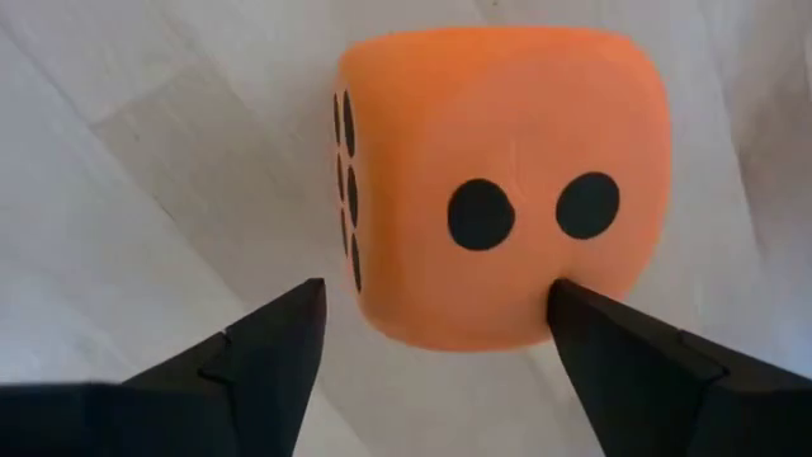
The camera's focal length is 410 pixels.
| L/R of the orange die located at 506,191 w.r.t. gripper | right |
